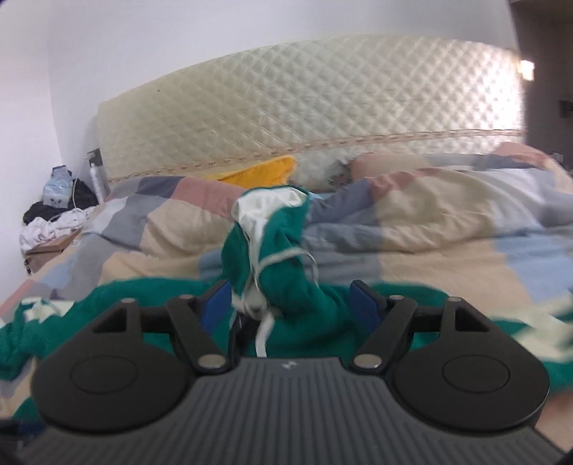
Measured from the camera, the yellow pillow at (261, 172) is 31 inches away.
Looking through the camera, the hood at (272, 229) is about 15 inches away.
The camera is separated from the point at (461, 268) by 15 inches.
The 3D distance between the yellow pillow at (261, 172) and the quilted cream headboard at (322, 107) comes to 11 inches.
